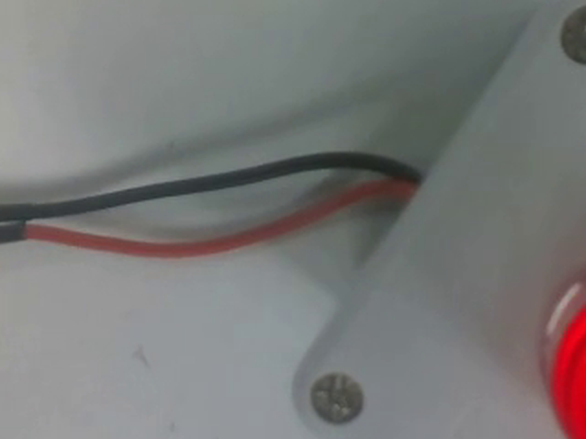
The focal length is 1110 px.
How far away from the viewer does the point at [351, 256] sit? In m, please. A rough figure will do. 0.22m
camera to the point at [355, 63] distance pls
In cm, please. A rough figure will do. 21cm
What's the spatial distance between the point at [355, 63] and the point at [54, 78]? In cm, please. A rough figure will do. 6cm
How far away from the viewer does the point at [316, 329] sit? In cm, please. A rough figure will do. 22cm
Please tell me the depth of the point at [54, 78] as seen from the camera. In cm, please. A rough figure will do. 22cm
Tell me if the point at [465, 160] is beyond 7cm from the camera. Yes
